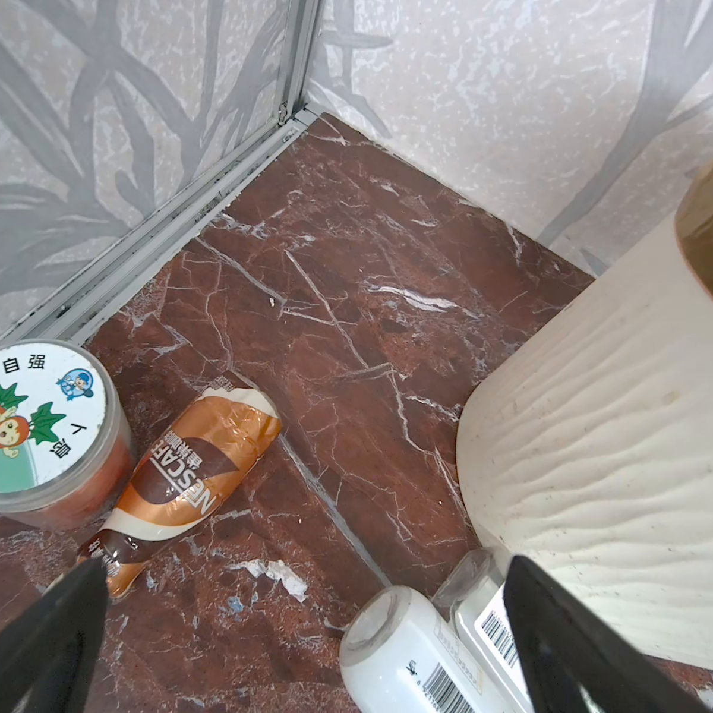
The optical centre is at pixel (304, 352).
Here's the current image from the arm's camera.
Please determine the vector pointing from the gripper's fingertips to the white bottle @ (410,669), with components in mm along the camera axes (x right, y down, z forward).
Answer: 56, 102, 114
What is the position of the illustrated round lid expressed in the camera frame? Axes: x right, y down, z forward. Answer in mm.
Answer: -142, 32, 199
